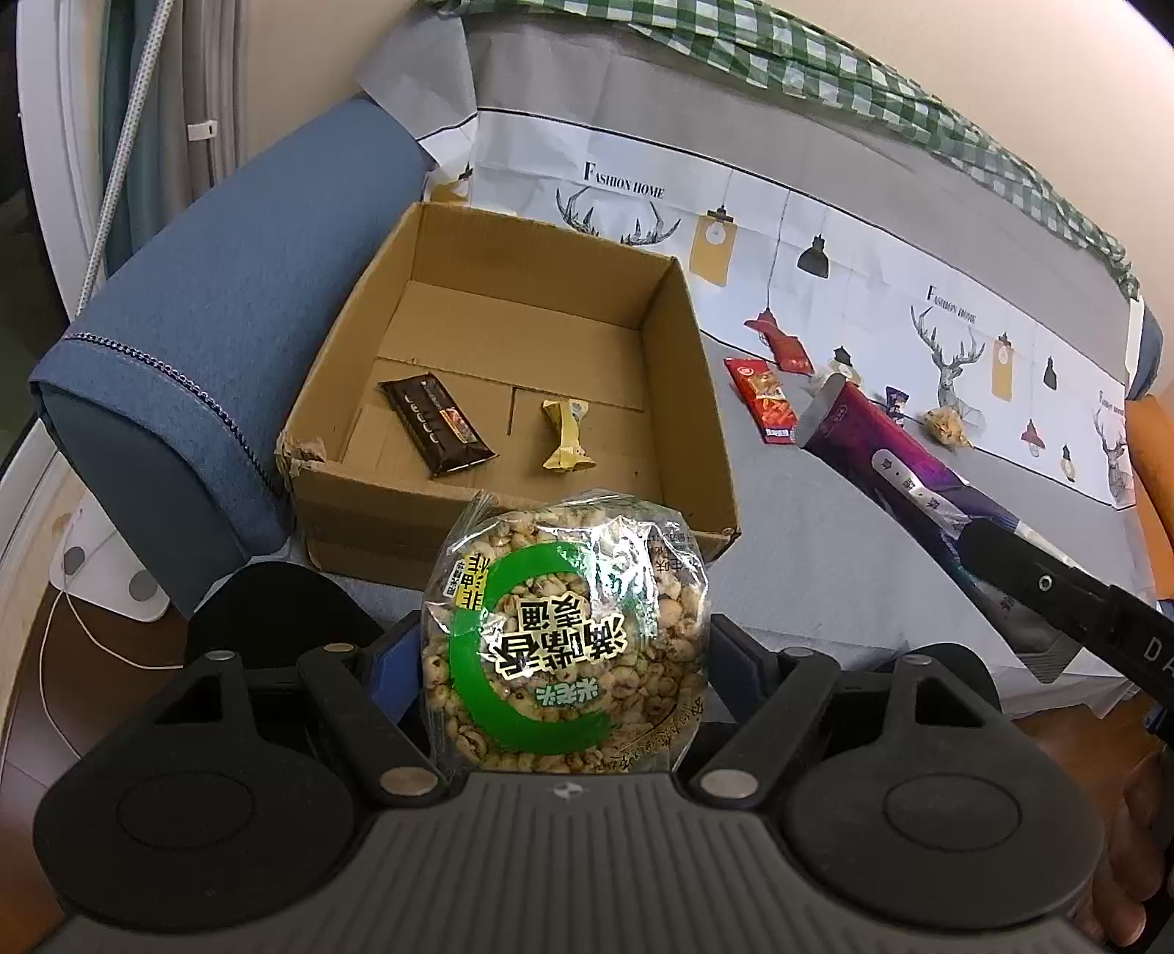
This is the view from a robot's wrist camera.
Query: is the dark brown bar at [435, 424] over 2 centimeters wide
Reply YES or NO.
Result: YES.
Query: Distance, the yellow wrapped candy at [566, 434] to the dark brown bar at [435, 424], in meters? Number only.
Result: 0.103
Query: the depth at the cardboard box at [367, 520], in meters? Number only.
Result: 0.311
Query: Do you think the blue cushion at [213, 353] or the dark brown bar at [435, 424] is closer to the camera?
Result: blue cushion
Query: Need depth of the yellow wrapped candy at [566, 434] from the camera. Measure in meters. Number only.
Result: 0.420
